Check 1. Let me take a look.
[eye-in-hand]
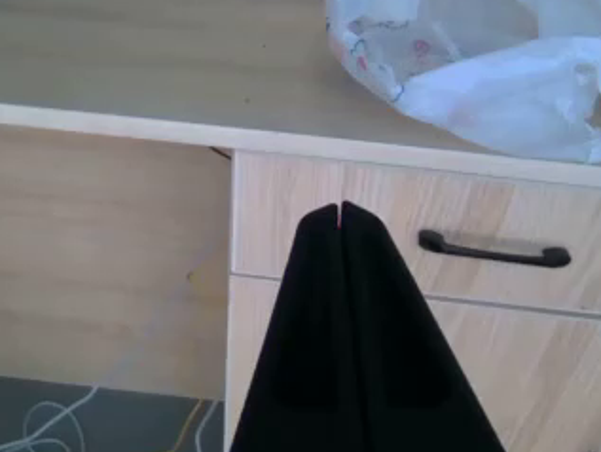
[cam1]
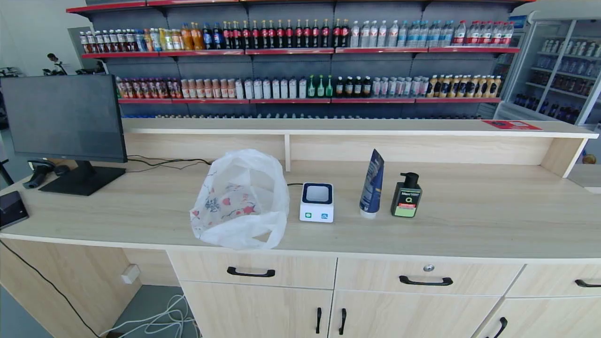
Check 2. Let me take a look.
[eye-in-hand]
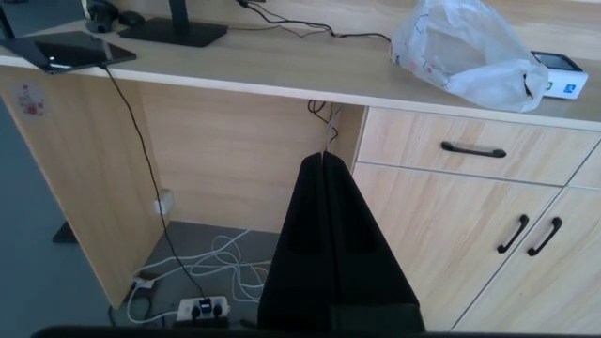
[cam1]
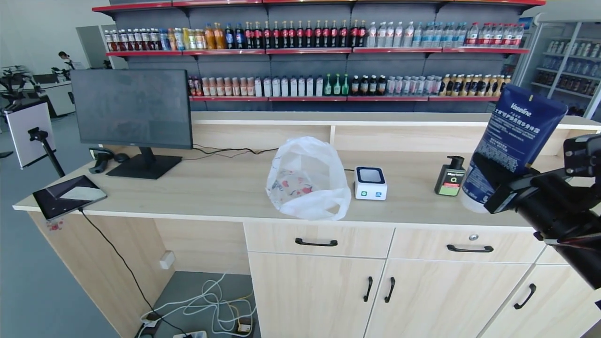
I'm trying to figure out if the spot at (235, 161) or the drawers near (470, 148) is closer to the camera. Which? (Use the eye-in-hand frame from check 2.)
The drawers near (470, 148)
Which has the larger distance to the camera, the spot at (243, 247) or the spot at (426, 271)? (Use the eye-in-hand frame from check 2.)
The spot at (243, 247)
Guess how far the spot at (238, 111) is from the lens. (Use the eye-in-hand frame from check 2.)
46.9 inches
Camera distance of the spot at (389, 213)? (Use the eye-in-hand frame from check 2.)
30.8 inches
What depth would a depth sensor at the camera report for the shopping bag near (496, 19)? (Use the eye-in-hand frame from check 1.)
26.4 inches
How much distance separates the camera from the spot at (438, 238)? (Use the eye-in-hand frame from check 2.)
32.2 inches
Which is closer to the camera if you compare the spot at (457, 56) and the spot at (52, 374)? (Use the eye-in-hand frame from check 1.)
The spot at (457, 56)
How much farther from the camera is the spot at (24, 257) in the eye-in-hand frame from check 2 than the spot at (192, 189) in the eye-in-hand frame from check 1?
9.6 inches
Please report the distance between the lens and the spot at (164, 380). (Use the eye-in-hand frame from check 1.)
57.9 inches
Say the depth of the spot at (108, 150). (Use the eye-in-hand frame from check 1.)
43.5 inches
